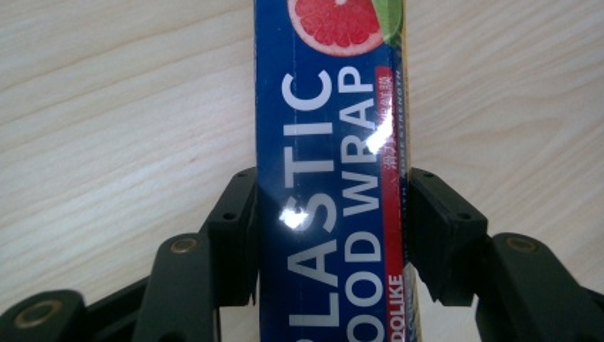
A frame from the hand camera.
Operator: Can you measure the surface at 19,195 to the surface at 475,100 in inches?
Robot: 8.8in.
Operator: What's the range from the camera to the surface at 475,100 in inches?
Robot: 6.6in.
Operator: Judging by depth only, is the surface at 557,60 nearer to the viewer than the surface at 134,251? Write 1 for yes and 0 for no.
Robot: 0
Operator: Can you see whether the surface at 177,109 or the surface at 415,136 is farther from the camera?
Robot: The surface at 415,136.
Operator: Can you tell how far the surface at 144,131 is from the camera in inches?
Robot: 5.4in.
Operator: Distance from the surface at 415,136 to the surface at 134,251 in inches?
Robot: 5.8in.
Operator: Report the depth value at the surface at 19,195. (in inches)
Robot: 5.1in.
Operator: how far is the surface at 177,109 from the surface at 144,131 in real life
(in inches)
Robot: 0.7in.
